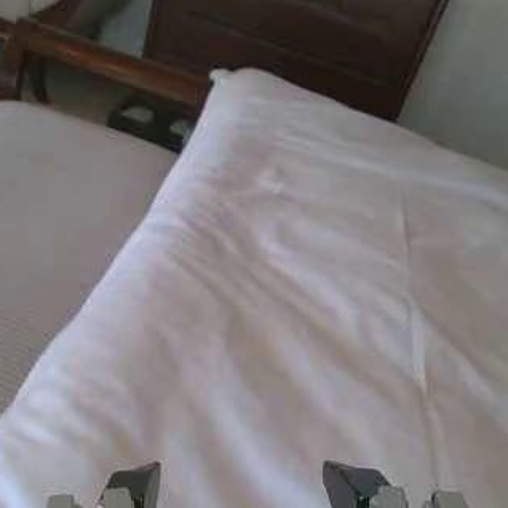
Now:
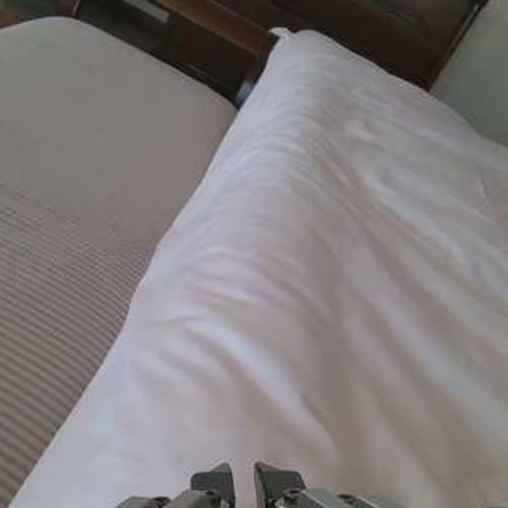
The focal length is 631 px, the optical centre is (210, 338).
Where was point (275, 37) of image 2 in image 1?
[211, 82]
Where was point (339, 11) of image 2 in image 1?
[305, 28]
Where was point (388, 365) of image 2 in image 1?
[200, 484]
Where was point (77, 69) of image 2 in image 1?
[4, 158]
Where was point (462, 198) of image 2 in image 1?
[368, 242]
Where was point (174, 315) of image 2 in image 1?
out of view
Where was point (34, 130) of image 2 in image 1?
out of view
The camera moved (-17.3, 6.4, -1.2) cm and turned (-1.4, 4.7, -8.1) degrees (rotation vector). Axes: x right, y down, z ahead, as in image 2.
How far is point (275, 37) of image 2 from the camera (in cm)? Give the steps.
Same point in image 1: (211, 82)
Lens distortion: small
With the camera's turn undone = (211, 82) rotated by (1.4, -4.7, 8.1) degrees = (197, 63)
Shift in x = 197 - 275 = -78 px
Pixels from centre = 197 - 210 = -13 px
Depth = (focal length × move right - pixels from centre × move ahead) / shift = (631 × (-17.3) - (-13) × (-1.2)) / (-78) = (-10916.3 - 15.6) / (-78) = -10931.9 / (-78) = 140.2 cm
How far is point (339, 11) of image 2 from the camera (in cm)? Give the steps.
Same point in image 1: (305, 28)
Lens distortion: small
With the camera's turn undone = (305, 28) rotated by (1.4, -4.7, 8.1) degrees = (297, 25)
Shift in x = 297 - 339 = -42 px
Pixels from centre = 297 - 210 = 87 px
Depth = (focal length × move right - pixels from centre × move ahead) / shift = (631 × (-17.3) - 87 × (-1.2)) / (-42) = (-10916.3 - (-104.4)) / (-42) = -10811.9 / (-42) = 257.4 cm
